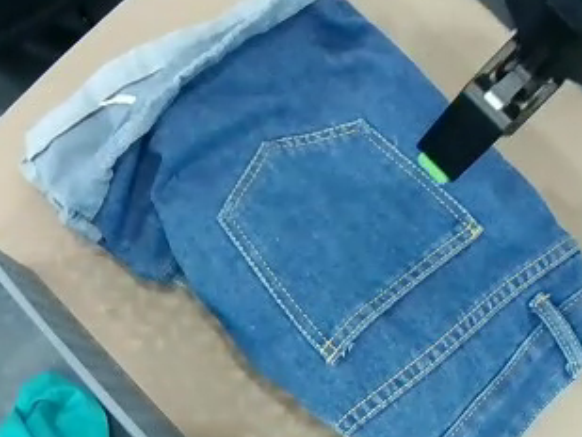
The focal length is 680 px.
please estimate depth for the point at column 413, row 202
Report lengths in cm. I'd estimate 42.8cm.
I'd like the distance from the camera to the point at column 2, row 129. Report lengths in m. It's 0.520m away.
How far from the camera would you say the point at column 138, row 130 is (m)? The depth is 0.395m.
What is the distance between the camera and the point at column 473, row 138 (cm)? Approximately 31.4cm.
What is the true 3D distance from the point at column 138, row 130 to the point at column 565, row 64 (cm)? Estimated: 24.0cm.
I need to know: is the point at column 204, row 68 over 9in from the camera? Yes
